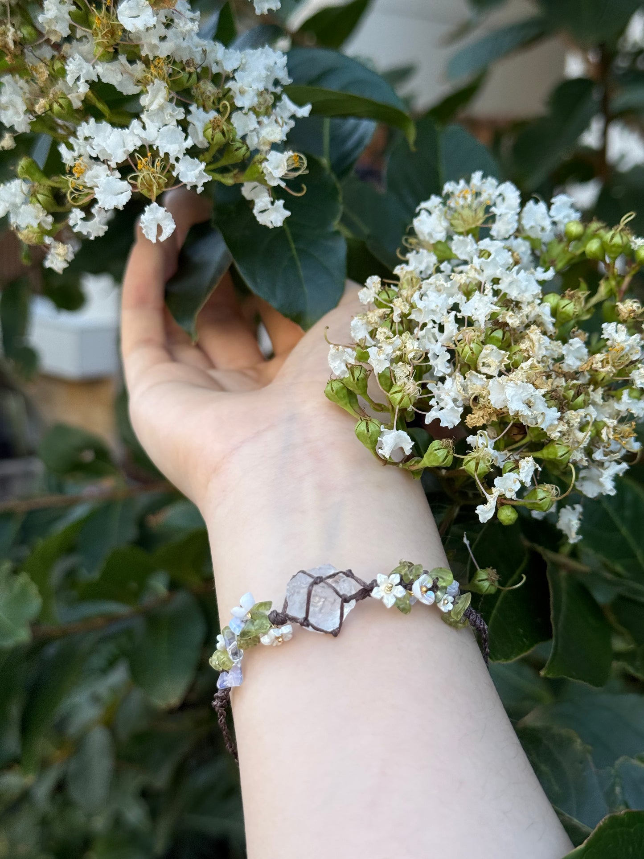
> the clear quartz crystal located at (320, 596) how wide
(in cm) Leave out the unit.
1.7
> From where this photo was taken, how far away is the clear quartz crystal located at (320, 596) in cm? Leave out the unit.
23.4
> Work out how far the bracelet located at (328, 615) is from the camera's viewpoint. (in cm) Leave out the unit.
23.3
